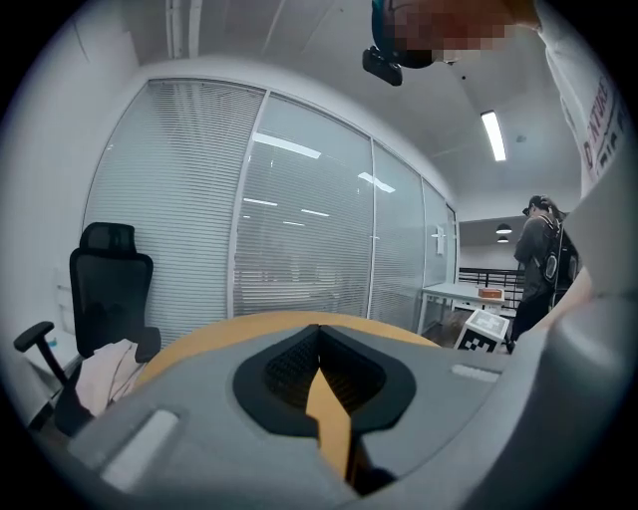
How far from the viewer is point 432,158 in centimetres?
225.0

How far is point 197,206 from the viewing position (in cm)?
70.1

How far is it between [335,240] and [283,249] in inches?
16.01

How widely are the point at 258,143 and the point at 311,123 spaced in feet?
1.748

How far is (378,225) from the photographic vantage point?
4.469 feet

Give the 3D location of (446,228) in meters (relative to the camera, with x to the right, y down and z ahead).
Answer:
(2.510, -0.478, 2.423)

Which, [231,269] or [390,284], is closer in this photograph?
[231,269]

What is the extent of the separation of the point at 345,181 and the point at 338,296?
948 millimetres

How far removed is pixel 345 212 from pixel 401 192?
3.118 ft

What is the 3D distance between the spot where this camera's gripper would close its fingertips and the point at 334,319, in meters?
0.775

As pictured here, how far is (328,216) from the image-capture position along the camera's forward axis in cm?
110.6

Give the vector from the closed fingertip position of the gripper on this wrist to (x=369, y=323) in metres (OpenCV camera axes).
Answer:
(0.268, 0.331, 0.641)

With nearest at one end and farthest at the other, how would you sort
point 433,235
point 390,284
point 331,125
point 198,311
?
point 198,311
point 331,125
point 390,284
point 433,235

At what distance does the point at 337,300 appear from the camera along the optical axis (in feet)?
3.778

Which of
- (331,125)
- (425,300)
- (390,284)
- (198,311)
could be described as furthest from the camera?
(425,300)

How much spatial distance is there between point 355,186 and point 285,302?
109.8 cm

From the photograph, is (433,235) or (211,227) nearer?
(211,227)

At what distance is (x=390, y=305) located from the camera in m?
1.475

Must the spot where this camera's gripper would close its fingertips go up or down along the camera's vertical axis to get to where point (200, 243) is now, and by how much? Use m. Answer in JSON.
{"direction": "up", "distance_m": 0.105}

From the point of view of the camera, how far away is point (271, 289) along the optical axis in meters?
0.912

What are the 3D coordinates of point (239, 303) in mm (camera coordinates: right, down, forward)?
(-472, 304, 816)

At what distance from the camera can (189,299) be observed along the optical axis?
26.73 inches

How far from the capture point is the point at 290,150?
0.958 metres

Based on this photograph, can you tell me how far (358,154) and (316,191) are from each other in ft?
2.188

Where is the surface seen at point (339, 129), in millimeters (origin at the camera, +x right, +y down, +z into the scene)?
(195, -1156, 1173)

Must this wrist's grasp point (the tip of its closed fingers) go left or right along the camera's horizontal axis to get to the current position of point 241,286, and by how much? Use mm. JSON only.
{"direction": "left", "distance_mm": 465}

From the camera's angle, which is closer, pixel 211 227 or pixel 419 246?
pixel 211 227
